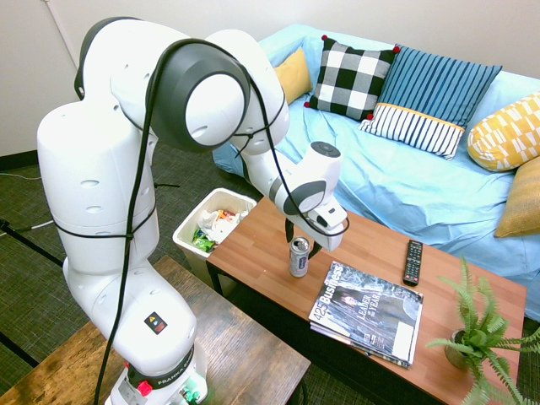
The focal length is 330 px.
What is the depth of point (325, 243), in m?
0.824
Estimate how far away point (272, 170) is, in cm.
69.6
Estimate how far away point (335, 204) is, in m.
0.797
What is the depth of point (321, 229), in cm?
81.6
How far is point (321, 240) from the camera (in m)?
0.832
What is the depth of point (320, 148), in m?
0.698
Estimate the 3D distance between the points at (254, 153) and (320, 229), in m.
0.363
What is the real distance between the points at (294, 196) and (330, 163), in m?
0.105
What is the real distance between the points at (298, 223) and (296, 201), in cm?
21.2
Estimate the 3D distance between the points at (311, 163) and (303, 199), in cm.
7.9
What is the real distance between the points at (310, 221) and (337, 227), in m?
0.075
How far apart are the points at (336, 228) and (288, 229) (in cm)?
17.5
